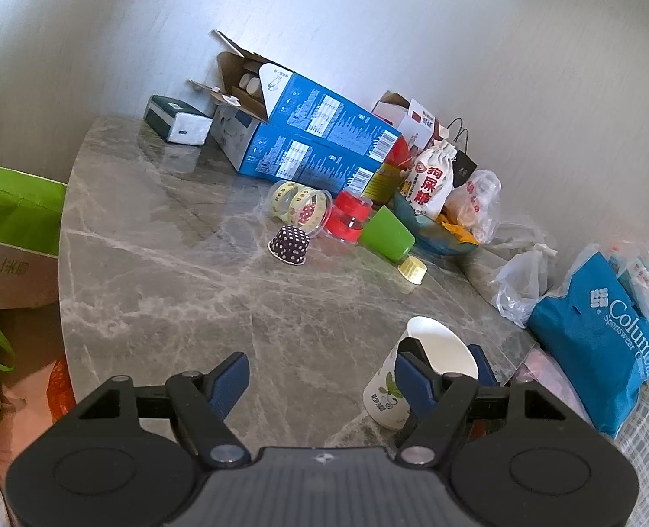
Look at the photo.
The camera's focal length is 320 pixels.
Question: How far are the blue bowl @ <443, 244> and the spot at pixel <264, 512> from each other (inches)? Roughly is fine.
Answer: 28 inches

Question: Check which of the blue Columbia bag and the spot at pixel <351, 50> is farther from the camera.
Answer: the spot at pixel <351, 50>

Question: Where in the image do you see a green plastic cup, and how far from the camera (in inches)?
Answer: <387, 233>, 21 inches

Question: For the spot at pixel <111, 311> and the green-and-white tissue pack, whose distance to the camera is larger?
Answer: the green-and-white tissue pack

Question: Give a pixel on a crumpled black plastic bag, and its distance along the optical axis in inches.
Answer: I can't tell, because I don't see any crumpled black plastic bag.

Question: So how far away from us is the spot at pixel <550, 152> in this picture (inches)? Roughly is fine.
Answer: 34 inches

